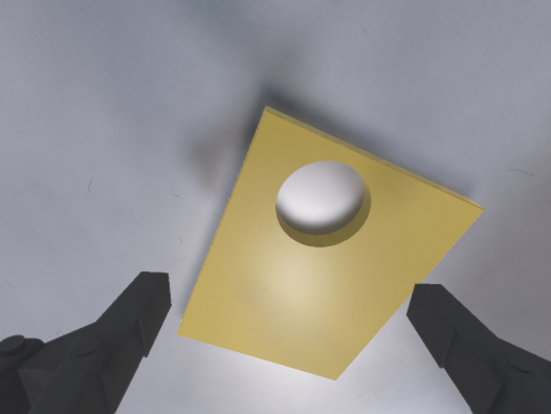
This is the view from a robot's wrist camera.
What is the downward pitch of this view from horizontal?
65°.
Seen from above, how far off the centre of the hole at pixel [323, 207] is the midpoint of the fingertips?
20 mm.
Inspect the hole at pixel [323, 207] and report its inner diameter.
38 mm.
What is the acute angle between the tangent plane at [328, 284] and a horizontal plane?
0°.
